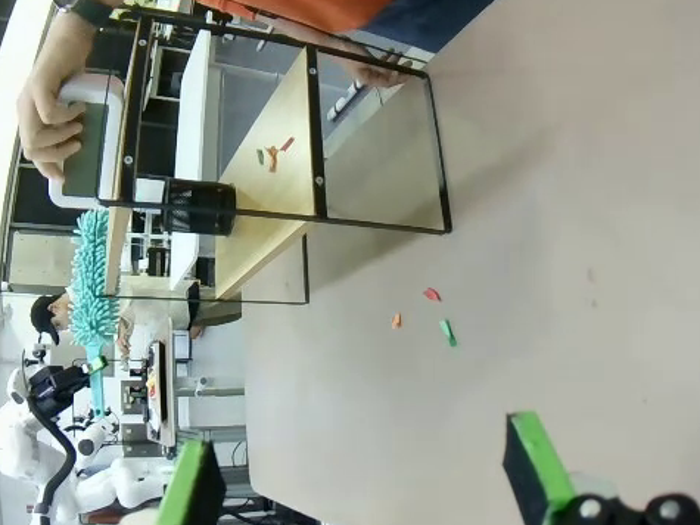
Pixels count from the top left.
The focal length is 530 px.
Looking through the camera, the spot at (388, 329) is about 66.9 cm away.
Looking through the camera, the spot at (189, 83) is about 242.6 cm away.
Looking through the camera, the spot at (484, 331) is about 50.8 cm away.
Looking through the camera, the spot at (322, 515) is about 81.9 cm away.
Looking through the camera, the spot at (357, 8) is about 64.2 cm away.
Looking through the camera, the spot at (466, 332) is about 53.4 cm away.
